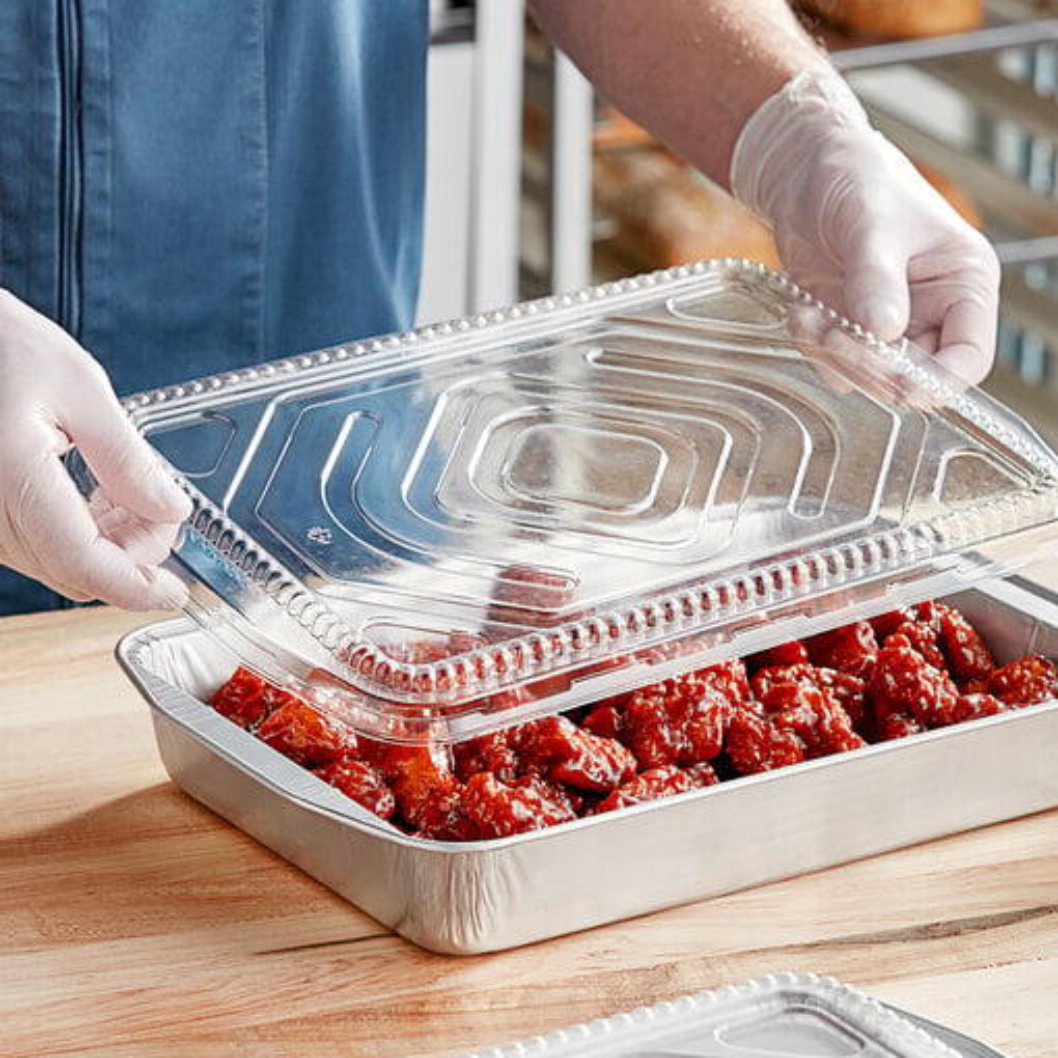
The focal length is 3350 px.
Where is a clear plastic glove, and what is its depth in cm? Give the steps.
Position in the image: (868, 225)
Opposite edges: (760, 108), (992, 362)
Apparent size = sqrt((992 - 760)**2 + (362 - 108)**2) = 344 px
Physical size ~ 14.1 cm
Distance = focal length * physical size / apparent size = 3350 * 14.1 / 344 = 137.3 cm
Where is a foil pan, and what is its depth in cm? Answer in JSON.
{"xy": [656, 828], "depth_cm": 111.4}
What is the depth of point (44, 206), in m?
1.46
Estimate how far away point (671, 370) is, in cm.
124.7
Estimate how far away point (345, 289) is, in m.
1.57
